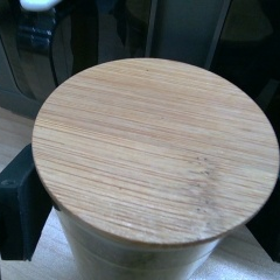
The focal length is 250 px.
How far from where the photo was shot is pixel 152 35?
10.0cm

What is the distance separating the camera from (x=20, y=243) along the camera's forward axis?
0.216 feet

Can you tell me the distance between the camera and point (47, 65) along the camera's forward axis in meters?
0.096

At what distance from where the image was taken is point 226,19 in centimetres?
8.7

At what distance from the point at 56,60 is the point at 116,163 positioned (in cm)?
6.3

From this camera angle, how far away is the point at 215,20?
0.294 feet

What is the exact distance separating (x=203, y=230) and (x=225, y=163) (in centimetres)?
1.6

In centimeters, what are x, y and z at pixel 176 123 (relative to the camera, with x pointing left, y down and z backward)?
(-0.9, -0.4, -6.3)

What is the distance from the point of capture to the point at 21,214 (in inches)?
2.50

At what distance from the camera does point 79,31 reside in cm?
10.4

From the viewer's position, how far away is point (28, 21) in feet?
0.303

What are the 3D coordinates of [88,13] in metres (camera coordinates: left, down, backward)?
(0.021, -0.051, -0.100)

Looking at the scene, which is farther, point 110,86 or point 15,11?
point 15,11

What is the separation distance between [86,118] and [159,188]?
0.081 ft

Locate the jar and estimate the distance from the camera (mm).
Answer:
(153,153), 58 mm

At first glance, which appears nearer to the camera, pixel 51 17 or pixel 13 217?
pixel 13 217

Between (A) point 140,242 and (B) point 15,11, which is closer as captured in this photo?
(A) point 140,242

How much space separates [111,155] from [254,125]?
0.036 meters
